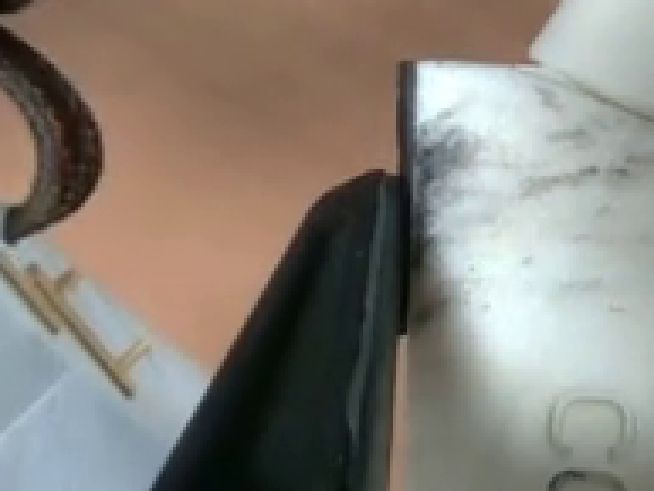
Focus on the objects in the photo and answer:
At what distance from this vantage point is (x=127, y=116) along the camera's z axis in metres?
0.592

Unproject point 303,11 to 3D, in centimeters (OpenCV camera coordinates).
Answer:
(-1.0, -12.8, 61.3)

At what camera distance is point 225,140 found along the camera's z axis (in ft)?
1.858

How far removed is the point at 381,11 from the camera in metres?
0.599

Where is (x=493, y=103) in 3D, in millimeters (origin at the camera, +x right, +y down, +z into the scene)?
(20, -17, 130)

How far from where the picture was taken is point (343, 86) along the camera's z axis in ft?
1.875

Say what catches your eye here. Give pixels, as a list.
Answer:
- flat blade (601,414)

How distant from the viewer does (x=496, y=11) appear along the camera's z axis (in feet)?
1.901

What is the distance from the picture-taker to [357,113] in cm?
55.7

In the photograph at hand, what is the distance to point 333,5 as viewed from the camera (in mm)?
612

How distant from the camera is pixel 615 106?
126 millimetres
